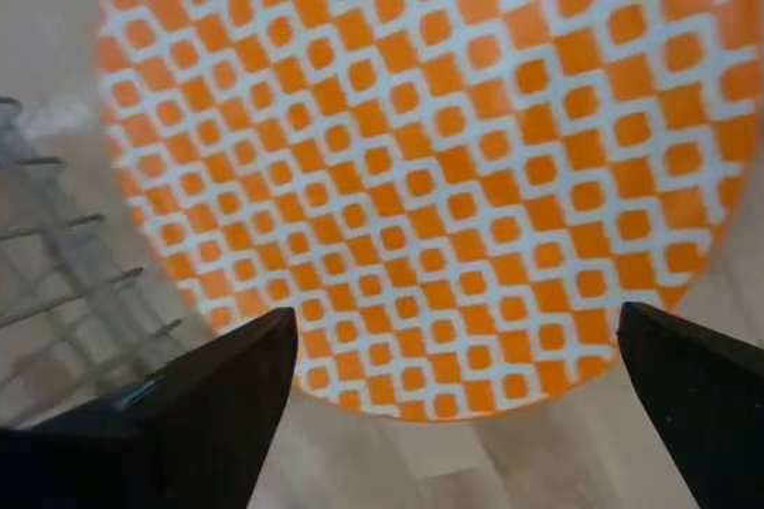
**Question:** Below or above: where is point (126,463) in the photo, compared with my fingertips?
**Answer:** below

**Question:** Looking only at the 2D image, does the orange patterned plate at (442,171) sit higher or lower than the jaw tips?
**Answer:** higher

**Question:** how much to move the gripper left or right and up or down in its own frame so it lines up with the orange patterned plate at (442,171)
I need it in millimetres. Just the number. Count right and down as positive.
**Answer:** [-2, -27]

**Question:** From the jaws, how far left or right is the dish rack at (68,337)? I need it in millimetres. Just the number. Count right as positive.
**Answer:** -209

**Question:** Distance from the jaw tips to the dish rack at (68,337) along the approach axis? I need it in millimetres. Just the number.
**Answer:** 129

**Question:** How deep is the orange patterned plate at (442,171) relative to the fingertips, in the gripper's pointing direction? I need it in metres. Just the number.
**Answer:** 0.064

